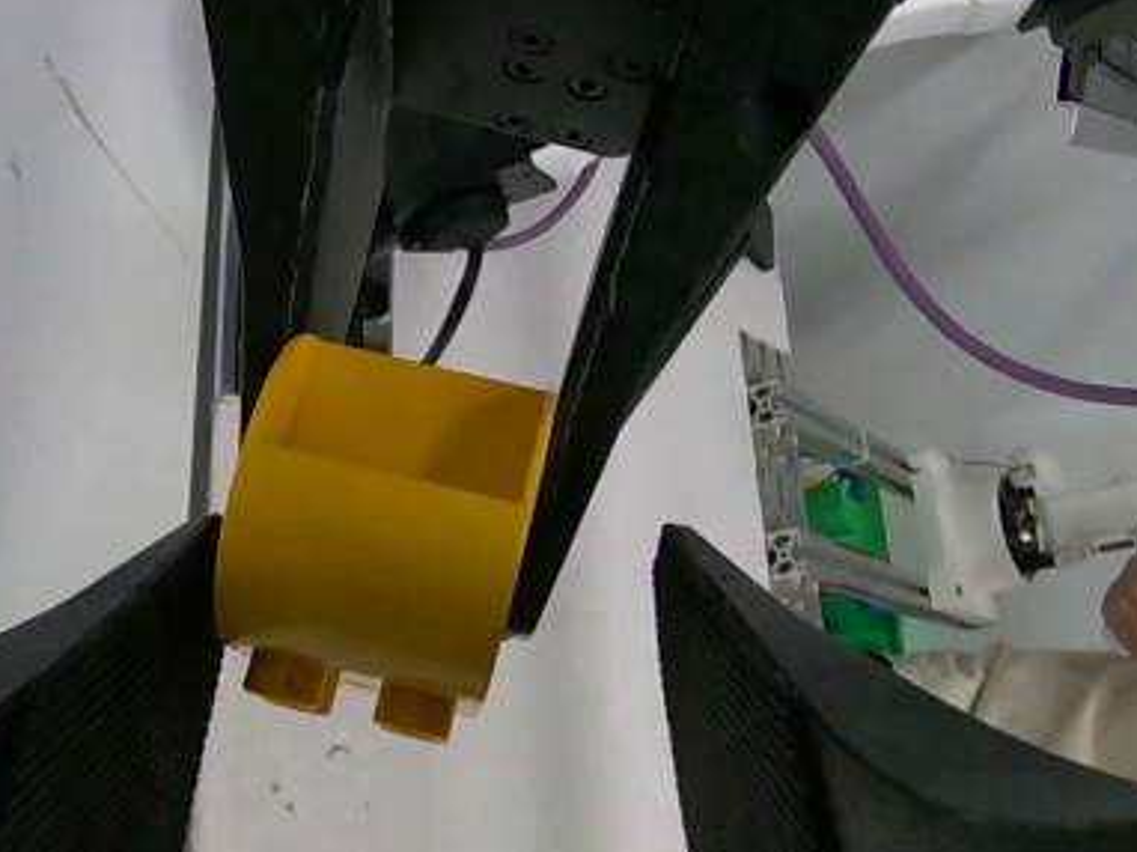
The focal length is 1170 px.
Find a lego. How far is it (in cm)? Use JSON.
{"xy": [385, 531], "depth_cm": 12.3}
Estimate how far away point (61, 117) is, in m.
0.479
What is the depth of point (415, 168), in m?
0.465
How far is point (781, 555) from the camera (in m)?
0.875
